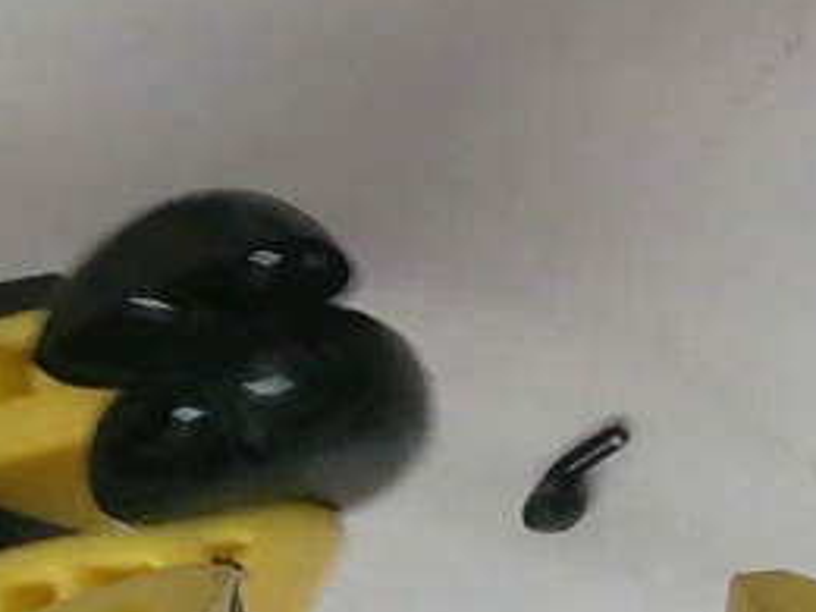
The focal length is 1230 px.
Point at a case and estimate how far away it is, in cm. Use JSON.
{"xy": [240, 356], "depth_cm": 15.9}
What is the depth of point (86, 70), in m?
0.432
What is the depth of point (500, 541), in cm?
31.5
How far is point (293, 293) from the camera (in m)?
0.161
